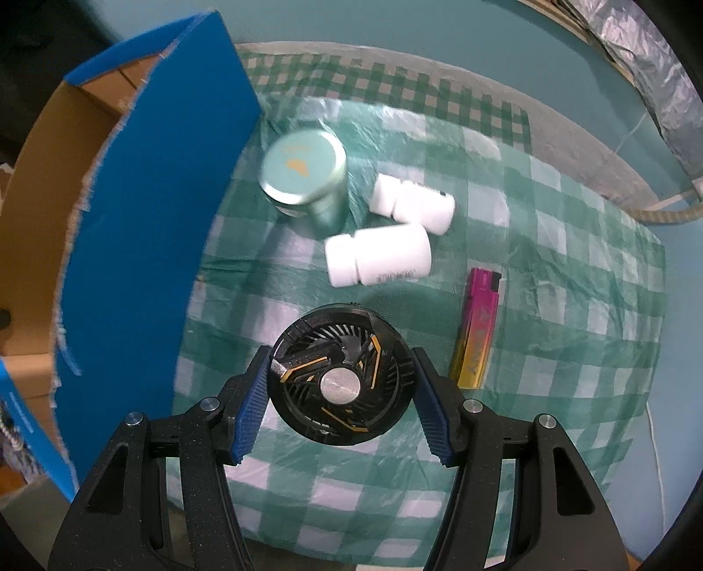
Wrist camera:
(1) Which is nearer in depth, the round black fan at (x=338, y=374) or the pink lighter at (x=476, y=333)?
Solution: Going with the round black fan.
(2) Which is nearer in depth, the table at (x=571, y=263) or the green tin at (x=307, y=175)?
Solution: Going with the green tin.
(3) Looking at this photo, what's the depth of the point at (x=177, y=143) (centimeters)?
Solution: The depth is 11.6 cm.
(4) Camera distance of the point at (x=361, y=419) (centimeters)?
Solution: Maybe 10.2 cm.
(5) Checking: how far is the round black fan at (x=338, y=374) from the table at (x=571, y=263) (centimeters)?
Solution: Roughly 21.8 cm.
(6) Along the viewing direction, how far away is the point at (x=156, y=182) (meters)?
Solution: 0.113 m.
